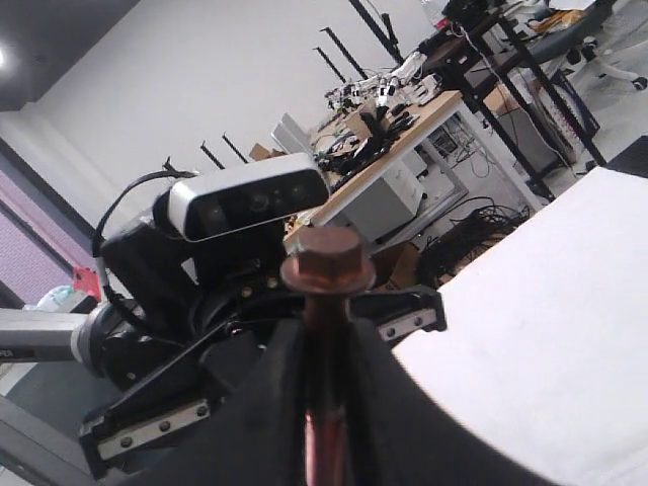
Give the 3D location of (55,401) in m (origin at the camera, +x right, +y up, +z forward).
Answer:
(-1.196, -0.800, 2.212)

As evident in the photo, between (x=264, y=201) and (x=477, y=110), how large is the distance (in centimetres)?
195.2

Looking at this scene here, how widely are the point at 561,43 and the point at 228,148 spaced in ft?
11.02

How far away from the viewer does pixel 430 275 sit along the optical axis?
2149 mm

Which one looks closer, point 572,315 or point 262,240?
point 262,240

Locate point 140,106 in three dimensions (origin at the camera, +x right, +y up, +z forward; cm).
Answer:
(-188.3, 115.4, 506.6)

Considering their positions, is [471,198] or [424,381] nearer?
[424,381]

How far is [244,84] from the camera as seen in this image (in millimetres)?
4910

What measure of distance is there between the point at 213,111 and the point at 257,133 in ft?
1.62

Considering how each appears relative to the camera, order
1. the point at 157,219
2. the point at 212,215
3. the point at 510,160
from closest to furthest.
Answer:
1. the point at 212,215
2. the point at 157,219
3. the point at 510,160

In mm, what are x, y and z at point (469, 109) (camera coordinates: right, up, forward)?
(567, 437, 1967)

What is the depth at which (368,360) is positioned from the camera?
0.10 m

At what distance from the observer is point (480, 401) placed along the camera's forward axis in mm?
523

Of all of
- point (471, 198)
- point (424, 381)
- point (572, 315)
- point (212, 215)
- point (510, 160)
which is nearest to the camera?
point (212, 215)

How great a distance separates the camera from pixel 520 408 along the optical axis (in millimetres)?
480

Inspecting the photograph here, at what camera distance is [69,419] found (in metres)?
2.18

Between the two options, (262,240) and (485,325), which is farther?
(485,325)

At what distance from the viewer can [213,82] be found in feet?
16.17

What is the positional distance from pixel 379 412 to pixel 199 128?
524.3cm

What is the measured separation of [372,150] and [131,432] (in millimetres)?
1760

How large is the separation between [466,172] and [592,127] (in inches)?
36.37

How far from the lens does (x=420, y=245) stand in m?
2.81

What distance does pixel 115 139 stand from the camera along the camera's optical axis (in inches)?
203.75
